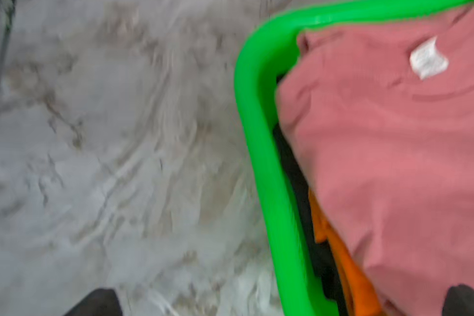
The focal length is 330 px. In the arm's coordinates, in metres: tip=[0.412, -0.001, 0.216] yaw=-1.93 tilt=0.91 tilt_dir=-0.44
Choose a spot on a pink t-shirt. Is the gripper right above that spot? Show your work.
Pink t-shirt: at (461, 187)
Spot straight below the gripper: (263, 286)
Error right in the image ≈ 0.157 m
Error up in the image ≈ 0.068 m
Image right, in the arm's axes = (cos(yaw), sin(yaw)) = (cos(-1.93), sin(-1.93)) = (-0.352, -0.936)
Image up, in the arm's axes = (-sin(yaw), cos(yaw)) = (0.936, -0.352)
Move = error right * image right + error up * image up = 0.157 * (-0.352, -0.936) + 0.068 * (0.936, -0.352) = (0.008, -0.171) m
New position = tip + move = (0.412, -0.001) + (0.008, -0.171) = (0.420, -0.172) m
Length of the move = sqrt(0.008^2 + (-0.171)^2) = 0.171 m
Lined up (within 0.02 m)? 0.171 >= 0.02, so no
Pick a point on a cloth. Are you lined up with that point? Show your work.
Cloth: at (364, 306)
Spot straight below the gripper: (263, 286)
Error right in the image ≈ 0.070 m
Error up in the image ≈ -0.012 m
Image right, in the arm's axes = (cos(yaw), sin(yaw)) = (cos(-1.93), sin(-1.93)) = (-0.352, -0.936)
Image up, in the arm's axes = (-sin(yaw), cos(yaw)) = (0.936, -0.352)
Move = error right * image right + error up * image up = 0.070 * (-0.352, -0.936) + (-0.012) * (0.936, -0.352) = (-0.036, -0.061) m
New position = tip + move = (0.412, -0.001) + (-0.036, -0.061) = (0.376, -0.062) m
Length of the move = sqrt((-0.036)^2 + (-0.061)^2) = 0.071 m
Lined up (within 0.02 m)? 0.071 >= 0.02, so no
